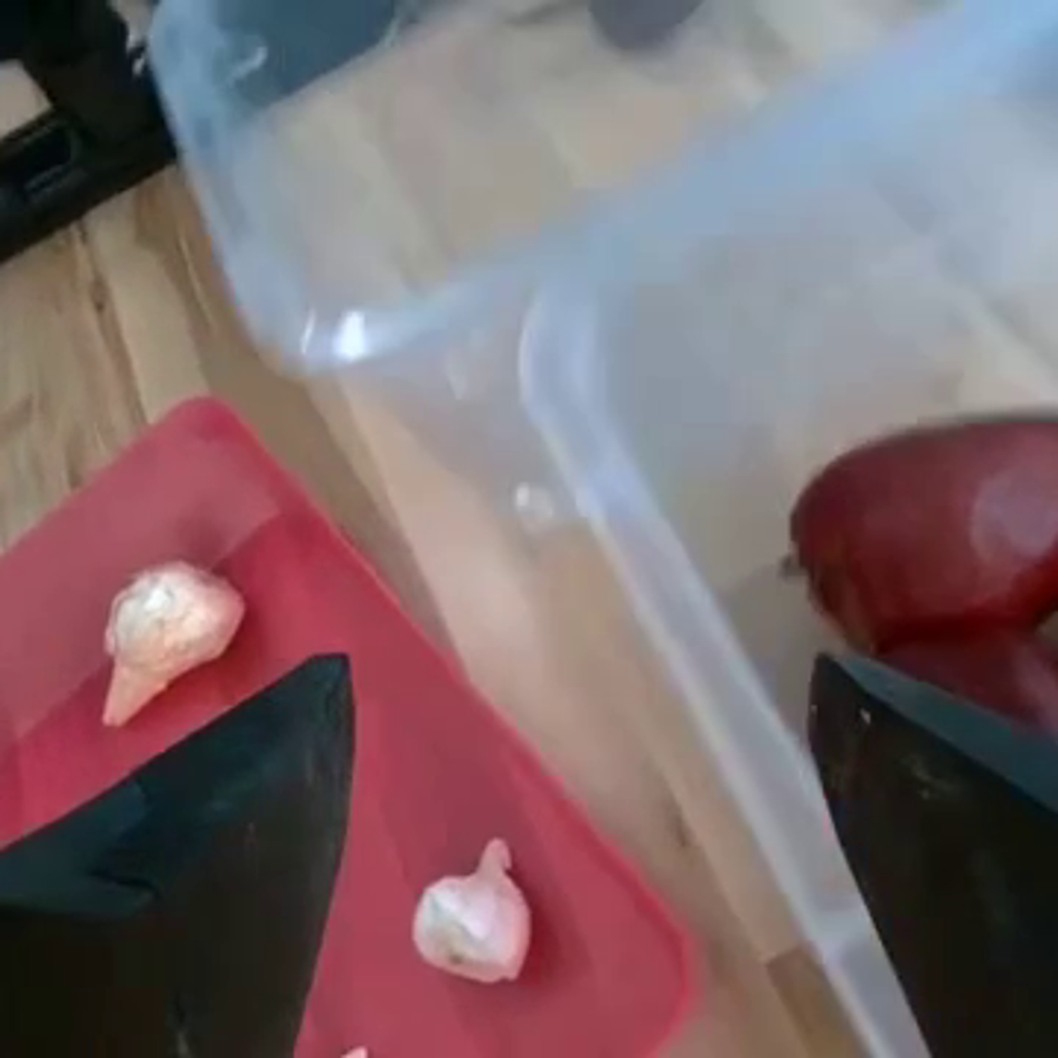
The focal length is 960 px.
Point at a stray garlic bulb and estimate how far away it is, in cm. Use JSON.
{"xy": [471, 912], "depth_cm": 27.7}
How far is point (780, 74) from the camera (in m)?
0.414
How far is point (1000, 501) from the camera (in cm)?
24.6
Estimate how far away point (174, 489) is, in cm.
35.2
